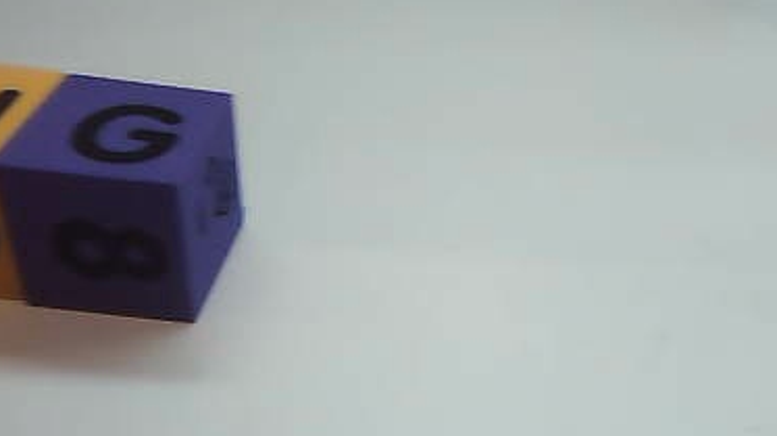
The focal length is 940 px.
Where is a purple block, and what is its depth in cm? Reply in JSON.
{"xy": [115, 180], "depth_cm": 25.8}
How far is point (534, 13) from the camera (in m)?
0.49
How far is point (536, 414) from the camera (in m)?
0.28
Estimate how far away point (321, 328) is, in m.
0.29
